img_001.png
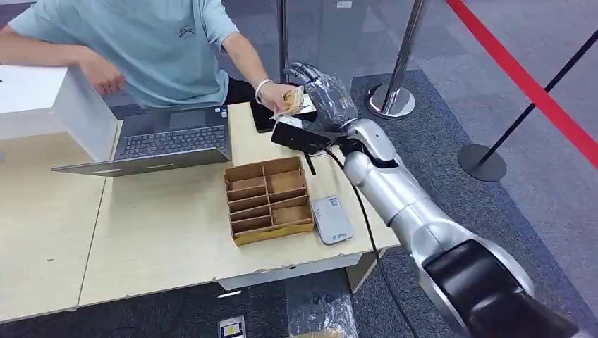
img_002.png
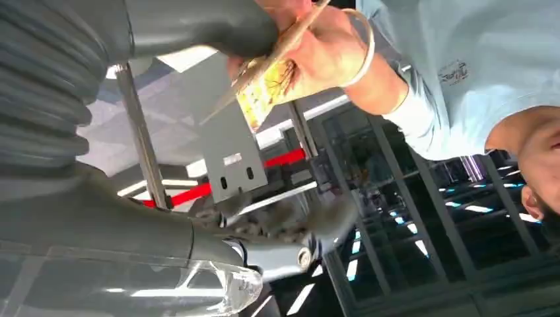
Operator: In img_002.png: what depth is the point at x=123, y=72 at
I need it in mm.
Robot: 1496
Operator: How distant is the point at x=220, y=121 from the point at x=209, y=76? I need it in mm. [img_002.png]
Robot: 212
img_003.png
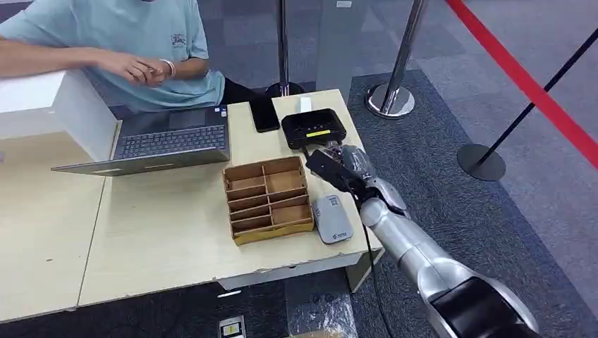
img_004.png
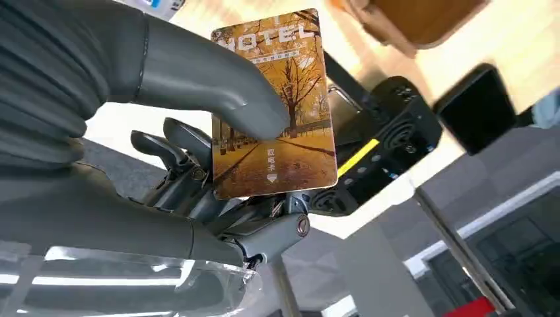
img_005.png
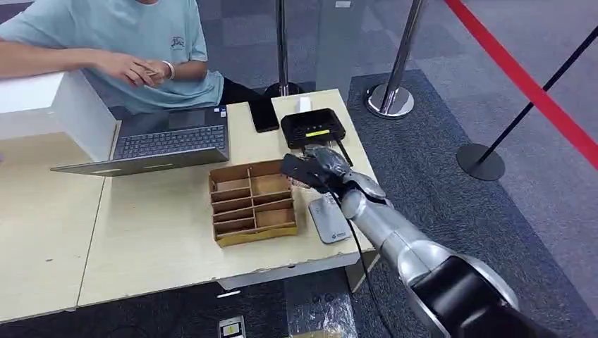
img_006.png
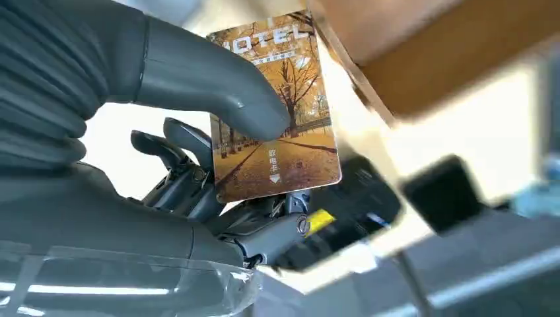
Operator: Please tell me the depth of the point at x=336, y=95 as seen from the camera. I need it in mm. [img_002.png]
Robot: 3343
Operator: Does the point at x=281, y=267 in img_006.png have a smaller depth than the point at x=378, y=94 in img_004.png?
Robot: No.
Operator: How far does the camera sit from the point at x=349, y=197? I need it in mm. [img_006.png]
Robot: 277
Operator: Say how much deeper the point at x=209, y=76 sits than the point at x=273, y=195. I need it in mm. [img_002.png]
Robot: 225
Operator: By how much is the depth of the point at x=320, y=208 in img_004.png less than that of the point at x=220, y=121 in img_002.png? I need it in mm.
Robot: 771
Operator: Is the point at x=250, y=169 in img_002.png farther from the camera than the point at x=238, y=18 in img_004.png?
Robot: Yes.
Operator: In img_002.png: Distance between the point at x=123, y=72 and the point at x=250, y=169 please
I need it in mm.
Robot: 988
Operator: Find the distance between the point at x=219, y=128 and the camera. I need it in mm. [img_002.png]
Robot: 1102
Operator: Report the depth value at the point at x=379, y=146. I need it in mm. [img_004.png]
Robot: 295
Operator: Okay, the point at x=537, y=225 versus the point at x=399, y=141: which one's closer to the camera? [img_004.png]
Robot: point at x=399, y=141
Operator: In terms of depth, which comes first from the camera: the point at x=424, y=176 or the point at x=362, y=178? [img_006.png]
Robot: point at x=362, y=178
